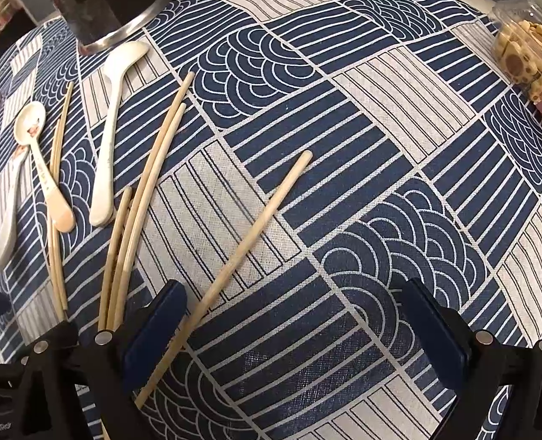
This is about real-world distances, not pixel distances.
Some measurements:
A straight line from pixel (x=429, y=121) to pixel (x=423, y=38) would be 9.0cm long.
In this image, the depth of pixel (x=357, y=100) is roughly 13.1cm.
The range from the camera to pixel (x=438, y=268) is 10.7cm.
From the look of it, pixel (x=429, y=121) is 12.4cm from the camera.
